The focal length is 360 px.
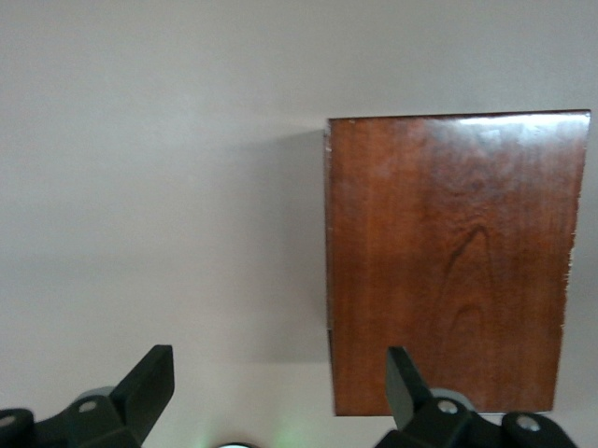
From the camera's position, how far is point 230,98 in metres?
0.557

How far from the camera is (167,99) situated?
0.560 metres

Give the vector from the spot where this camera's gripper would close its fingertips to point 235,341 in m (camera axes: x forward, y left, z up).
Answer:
(0.480, 0.107, -0.139)

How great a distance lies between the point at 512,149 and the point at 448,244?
0.113 metres

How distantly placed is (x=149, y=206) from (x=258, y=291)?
9.09 inches

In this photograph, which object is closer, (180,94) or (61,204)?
(180,94)

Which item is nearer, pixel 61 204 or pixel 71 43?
pixel 71 43

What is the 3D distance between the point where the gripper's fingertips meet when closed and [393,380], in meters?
0.052

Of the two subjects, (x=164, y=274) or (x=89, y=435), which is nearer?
(x=89, y=435)

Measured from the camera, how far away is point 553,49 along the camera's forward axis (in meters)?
0.531

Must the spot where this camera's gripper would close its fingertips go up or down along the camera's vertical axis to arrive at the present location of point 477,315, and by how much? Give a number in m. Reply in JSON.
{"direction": "down", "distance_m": 0.034}

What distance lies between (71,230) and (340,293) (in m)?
0.488

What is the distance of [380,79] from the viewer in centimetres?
54.4

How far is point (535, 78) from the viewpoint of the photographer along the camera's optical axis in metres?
0.540

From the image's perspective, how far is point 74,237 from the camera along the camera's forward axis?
2.009 ft

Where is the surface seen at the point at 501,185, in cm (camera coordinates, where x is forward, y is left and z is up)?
(36.6, -20.3, 4.4)

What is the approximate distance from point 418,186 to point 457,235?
6.8cm

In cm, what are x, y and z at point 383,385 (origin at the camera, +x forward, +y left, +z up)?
(41.9, -9.5, -18.4)

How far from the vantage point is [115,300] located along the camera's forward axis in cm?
63.5

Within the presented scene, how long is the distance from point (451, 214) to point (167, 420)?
64.1 cm

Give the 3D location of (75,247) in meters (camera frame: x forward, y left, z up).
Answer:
(0.616, 0.389, -0.034)

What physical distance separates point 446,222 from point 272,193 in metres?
0.293

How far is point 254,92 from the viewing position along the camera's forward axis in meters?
0.554

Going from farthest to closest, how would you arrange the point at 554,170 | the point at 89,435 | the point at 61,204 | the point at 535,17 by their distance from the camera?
the point at 61,204 → the point at 535,17 → the point at 554,170 → the point at 89,435

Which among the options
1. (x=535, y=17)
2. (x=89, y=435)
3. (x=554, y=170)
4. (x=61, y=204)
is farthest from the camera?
(x=61, y=204)

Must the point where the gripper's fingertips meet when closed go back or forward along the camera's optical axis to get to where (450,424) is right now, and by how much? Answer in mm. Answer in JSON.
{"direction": "back", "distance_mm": 65}

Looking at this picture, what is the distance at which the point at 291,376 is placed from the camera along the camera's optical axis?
65.5 centimetres
